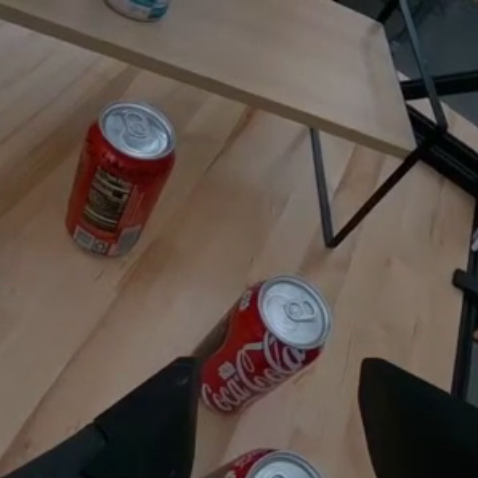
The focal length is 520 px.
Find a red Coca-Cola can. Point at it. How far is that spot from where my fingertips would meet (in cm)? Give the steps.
Where the fingertips would meet: pixel (282, 384), depth ≈ 11.0 cm
Red Coca-Cola can: pixel (260, 345), depth ≈ 33.1 cm
Ahead = object depth − fingertip depth = 33.1 − 11.0 = 22.1 cm
Right of the fingertips ≈ 0.7 cm
Down from the fingertips ≈ 1.4 cm
Total distance = √(ahead² + right² + down²) = √(22.1² + 0.7² + 1.4²) = 22.2 cm
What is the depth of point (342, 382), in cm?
48.4
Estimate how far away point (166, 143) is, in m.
0.37
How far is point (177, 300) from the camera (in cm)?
45.4
